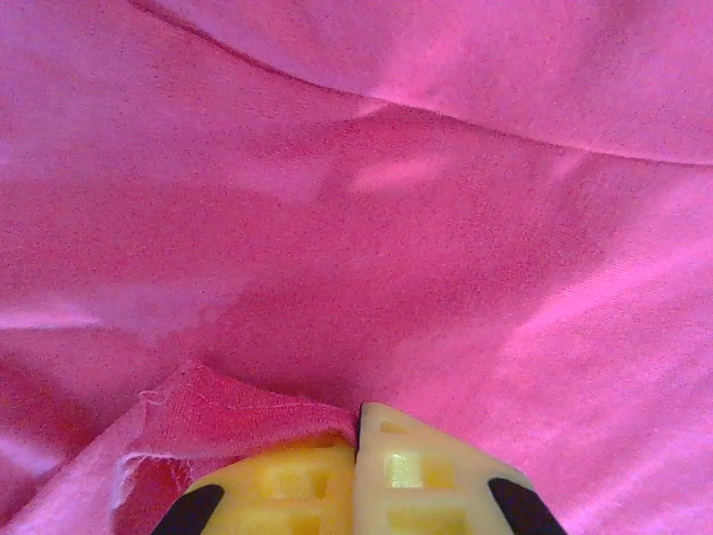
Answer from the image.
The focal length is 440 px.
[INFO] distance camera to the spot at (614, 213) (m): 0.097
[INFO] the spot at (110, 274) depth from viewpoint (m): 0.091
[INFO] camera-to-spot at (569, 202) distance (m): 0.095
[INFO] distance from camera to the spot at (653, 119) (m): 0.091
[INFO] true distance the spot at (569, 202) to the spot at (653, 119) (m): 0.023
